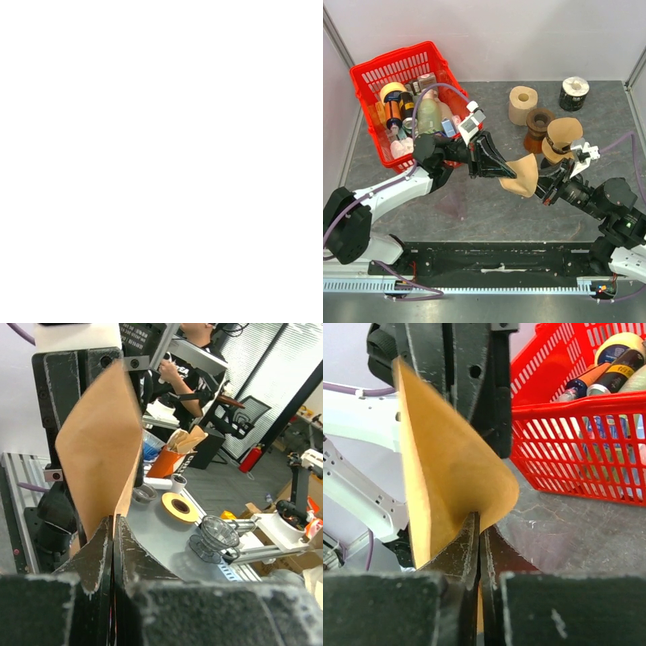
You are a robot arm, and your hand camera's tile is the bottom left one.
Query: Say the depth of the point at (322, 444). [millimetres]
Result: approx. 4214 mm
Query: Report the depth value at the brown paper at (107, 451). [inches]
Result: approx. 5.1 in
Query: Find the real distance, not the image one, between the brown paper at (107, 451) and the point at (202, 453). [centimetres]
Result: approx. 321.6 cm
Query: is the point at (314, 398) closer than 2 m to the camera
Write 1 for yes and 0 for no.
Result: 0
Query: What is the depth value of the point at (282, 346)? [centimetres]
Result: approx. 391.8 cm
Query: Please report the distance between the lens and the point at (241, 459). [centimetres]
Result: approx. 408.9 cm
